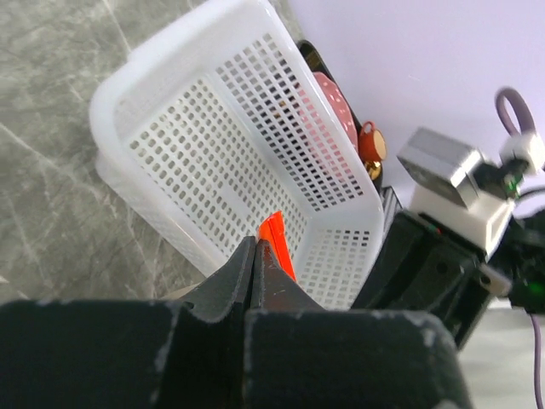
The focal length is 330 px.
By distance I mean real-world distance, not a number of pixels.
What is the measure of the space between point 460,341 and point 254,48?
1.106 ft

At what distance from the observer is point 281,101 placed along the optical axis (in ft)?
1.337

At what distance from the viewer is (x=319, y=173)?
0.466 metres

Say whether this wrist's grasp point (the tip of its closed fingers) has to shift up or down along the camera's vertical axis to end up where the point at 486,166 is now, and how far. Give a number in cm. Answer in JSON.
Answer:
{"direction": "up", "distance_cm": 3.9}

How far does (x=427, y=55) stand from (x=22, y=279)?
679 millimetres

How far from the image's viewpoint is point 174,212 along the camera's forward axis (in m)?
0.217

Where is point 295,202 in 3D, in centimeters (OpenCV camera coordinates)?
(3.6, -0.6, 49.3)

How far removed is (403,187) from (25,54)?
0.764 metres

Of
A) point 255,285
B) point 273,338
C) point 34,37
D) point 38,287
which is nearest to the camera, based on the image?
point 273,338

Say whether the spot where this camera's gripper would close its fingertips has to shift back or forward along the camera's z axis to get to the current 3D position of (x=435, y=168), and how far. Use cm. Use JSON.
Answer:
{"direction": "forward", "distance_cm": 3.1}

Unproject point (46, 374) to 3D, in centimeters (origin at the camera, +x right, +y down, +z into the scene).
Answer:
(-2.0, 1.5, 2.9)

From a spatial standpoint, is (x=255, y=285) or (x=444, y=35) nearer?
(x=255, y=285)

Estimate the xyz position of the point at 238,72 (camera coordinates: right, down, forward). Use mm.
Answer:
(-39, -157, 391)

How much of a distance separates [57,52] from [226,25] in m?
0.151

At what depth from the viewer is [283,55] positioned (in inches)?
14.60

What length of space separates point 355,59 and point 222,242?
491 mm

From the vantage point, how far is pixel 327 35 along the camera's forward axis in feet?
2.129

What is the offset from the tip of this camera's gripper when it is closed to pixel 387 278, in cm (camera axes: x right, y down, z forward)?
(8.2, 2.9, 6.8)

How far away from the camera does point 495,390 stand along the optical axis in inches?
53.75

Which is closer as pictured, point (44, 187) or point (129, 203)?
point (44, 187)

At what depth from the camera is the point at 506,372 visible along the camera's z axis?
1262 millimetres

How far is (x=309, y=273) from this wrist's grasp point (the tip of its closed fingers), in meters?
0.319

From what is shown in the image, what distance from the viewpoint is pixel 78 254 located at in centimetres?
26.5

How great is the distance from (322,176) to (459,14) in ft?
1.239

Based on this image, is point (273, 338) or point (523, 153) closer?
point (273, 338)

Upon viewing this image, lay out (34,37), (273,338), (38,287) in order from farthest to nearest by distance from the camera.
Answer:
(34,37), (38,287), (273,338)

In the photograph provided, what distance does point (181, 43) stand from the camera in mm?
249
